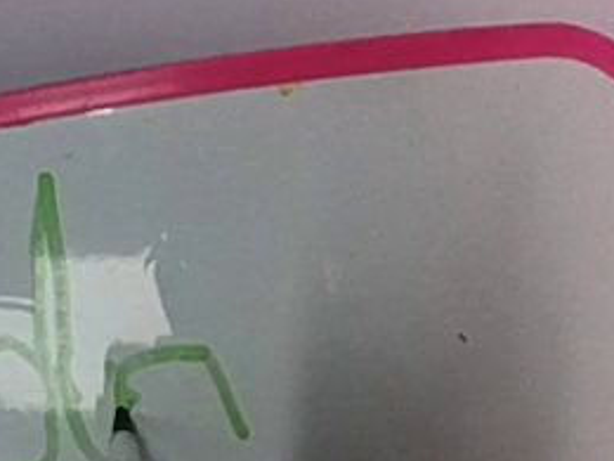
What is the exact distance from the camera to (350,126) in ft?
0.46

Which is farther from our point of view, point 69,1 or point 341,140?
point 69,1

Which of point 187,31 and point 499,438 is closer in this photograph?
point 499,438

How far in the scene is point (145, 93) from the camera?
13.7cm

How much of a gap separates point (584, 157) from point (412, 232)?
35 mm

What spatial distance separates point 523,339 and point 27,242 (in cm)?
9.0

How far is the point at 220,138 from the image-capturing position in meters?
0.14

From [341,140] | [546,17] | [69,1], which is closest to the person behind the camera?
[341,140]

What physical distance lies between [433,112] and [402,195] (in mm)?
15

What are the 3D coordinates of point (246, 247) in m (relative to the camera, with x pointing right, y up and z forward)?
(-0.010, -0.003, 0.139)

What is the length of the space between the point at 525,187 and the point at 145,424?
0.261 feet

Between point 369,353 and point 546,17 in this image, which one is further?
point 546,17

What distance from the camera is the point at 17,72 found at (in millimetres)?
579

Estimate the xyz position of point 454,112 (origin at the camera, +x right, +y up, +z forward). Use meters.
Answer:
(0.026, 0.020, 0.140)

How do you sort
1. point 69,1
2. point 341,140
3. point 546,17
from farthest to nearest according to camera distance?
point 69,1 > point 546,17 > point 341,140

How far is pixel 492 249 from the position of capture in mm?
142

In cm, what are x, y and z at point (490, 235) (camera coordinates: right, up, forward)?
(3.2, -0.1, 14.1)

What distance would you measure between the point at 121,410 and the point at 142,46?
1.463 ft

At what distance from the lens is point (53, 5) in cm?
53.3

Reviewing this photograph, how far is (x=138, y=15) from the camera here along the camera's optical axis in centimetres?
53.1

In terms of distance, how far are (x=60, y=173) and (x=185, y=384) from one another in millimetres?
43

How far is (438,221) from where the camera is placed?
0.462ft

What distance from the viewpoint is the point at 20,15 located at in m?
0.54
